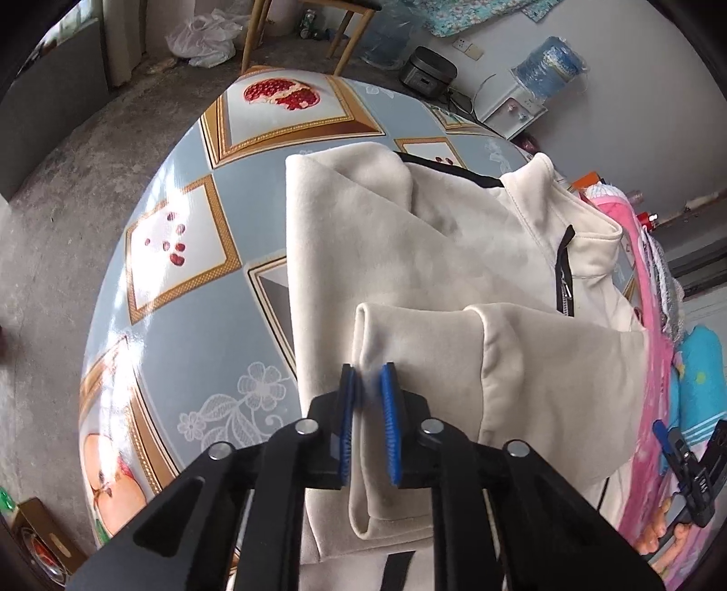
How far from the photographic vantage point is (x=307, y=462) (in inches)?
2.77

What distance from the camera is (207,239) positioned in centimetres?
12.5

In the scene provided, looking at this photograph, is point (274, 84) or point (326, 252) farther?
point (274, 84)

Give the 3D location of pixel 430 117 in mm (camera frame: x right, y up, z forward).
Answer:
(66, 188, 227)

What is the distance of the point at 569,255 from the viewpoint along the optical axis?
0.809 ft

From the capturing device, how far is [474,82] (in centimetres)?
113.9

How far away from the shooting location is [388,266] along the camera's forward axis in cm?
14.5

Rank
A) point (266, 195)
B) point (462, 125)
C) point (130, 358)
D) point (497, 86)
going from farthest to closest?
point (497, 86) → point (462, 125) → point (266, 195) → point (130, 358)

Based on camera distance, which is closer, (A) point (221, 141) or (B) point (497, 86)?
(A) point (221, 141)

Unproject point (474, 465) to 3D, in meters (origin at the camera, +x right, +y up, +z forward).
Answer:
(0.031, -0.044, 0.064)

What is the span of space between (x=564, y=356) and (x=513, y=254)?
0.10 meters

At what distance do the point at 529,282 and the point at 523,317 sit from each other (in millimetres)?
50

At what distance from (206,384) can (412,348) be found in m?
0.10

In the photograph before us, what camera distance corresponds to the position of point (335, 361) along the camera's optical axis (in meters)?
0.12

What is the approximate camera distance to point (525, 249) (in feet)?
0.70

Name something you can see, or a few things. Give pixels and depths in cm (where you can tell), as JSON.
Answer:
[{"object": "cream jacket", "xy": [409, 255], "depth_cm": 15.1}, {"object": "bench", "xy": [255, 32]}]

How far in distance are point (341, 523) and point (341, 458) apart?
6.0 centimetres

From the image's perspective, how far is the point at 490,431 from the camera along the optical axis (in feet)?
0.47
